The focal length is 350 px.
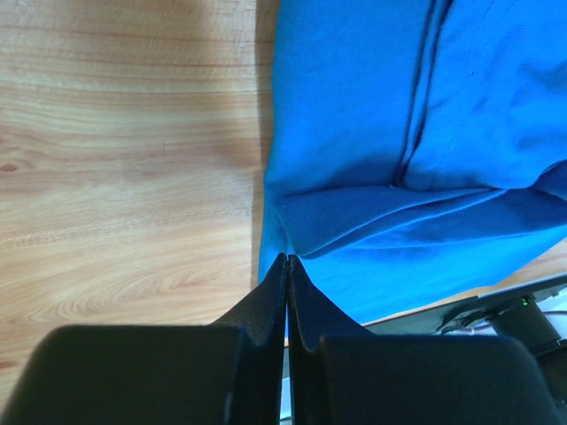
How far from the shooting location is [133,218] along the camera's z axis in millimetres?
136

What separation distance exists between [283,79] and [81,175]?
7.3 centimetres

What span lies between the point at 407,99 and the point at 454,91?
0.015m

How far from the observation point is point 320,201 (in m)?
0.134

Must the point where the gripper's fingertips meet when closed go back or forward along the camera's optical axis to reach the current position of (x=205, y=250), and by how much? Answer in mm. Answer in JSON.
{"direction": "forward", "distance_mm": 20}

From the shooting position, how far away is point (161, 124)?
0.348 feet

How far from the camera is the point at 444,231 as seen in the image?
158mm

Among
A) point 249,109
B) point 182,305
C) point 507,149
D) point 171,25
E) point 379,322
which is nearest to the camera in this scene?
point 171,25

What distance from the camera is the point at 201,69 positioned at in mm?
96

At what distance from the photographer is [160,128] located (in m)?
0.108

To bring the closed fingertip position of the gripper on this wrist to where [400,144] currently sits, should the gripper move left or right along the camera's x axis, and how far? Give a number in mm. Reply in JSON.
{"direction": "right", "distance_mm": 43}

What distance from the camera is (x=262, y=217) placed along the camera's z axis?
0.528 ft

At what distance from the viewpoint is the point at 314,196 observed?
136 mm

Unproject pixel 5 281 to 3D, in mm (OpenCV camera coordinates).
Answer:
(-120, 28, 144)

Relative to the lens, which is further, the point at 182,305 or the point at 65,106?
the point at 182,305

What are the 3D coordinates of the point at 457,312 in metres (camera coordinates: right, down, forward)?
(0.212, 0.122, 0.432)

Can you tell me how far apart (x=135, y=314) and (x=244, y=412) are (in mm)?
187

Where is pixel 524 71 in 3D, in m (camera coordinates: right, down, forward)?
(0.081, -0.050, 0.118)

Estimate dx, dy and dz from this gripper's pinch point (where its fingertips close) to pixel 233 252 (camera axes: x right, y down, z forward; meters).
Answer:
(-0.028, -0.001, 0.029)

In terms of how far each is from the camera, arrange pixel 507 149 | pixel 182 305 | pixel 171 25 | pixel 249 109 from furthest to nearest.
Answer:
pixel 182 305 → pixel 507 149 → pixel 249 109 → pixel 171 25

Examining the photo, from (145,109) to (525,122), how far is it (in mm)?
136

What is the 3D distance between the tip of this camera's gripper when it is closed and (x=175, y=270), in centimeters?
6.3

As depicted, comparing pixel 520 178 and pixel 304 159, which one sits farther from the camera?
pixel 520 178

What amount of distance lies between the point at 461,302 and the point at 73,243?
41.3cm

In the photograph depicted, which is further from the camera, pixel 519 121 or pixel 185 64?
pixel 519 121

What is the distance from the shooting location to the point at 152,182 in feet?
0.408

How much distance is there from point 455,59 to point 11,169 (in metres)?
0.138
